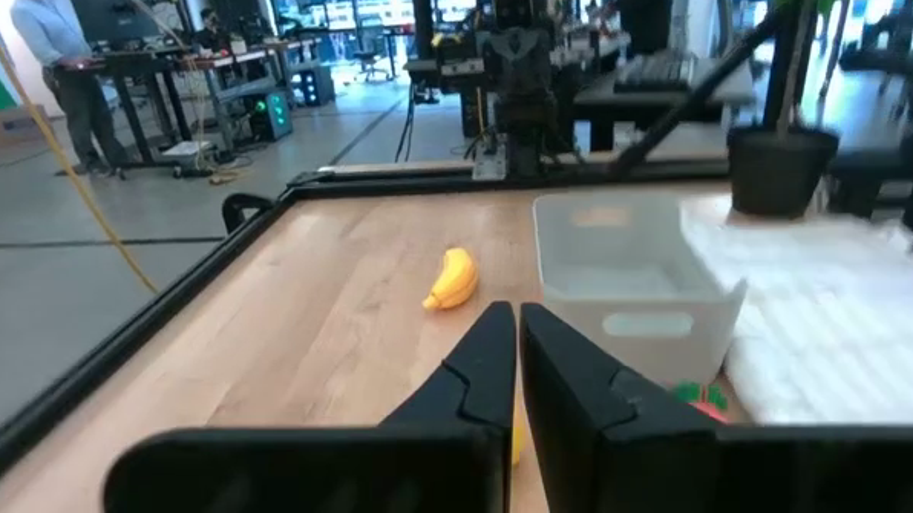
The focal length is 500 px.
Query: How far should I advance the hand so its fingertips are level with the banana at (452,277)?
Result: 33.1 centimetres
Query: By how much, and which way, is the tupperware at (631,282) off to the side of the gripper?
Result: right by 14.0 centimetres
Query: how far forward along the tool axis is the tupperware at (631,282) relative to the finger tips
Result: 33.9 centimetres
Query: Before grasping the banana at (452,277), does the gripper need to go left? Return a boolean.
Result: true
